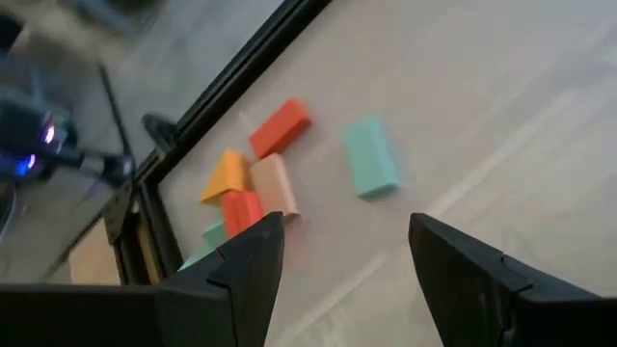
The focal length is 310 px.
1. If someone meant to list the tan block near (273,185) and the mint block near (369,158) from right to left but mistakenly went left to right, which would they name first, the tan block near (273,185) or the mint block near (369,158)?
the tan block
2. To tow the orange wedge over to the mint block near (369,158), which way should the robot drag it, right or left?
right
